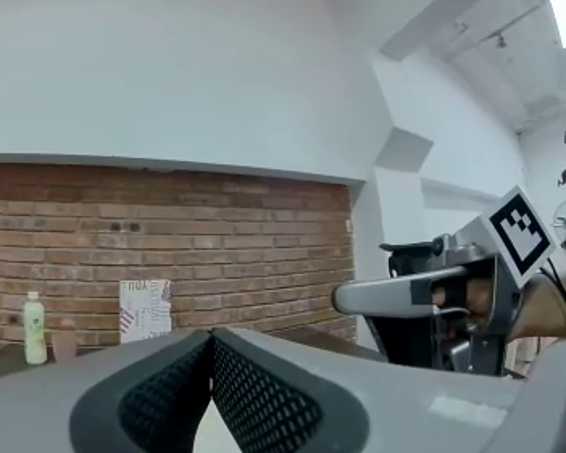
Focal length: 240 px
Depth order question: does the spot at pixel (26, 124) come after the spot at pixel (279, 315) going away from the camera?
No

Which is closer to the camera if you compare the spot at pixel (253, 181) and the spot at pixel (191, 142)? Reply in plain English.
Of the spot at pixel (253, 181) and the spot at pixel (191, 142), the one in front from the camera's view is the spot at pixel (191, 142).

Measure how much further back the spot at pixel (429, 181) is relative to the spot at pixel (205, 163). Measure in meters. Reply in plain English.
Subtracting the depth of the spot at pixel (205, 163) from that of the spot at pixel (429, 181) gives 0.797m.

